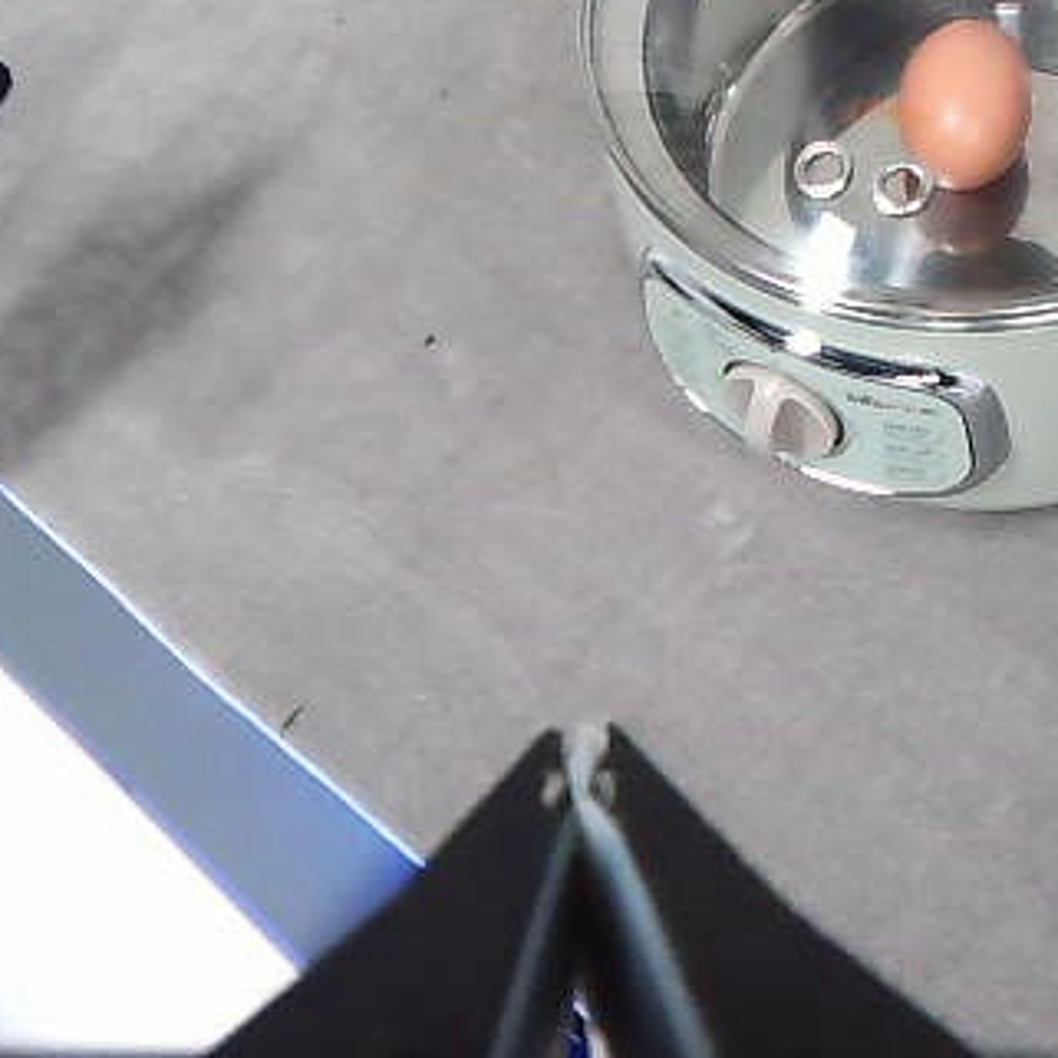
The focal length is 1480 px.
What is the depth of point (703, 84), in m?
0.519
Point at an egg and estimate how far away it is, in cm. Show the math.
Position in the image: (964, 103)
Opposite edges: (962, 21), (962, 189)
Size in the image = 189 - 21 = 168 px
True size ≈ 5.0 cm
Depth = focal length · true size / size in the image = 1480 · 5.0 / 168 = 44.0 cm
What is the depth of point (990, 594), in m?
0.494
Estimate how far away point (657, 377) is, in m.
0.559
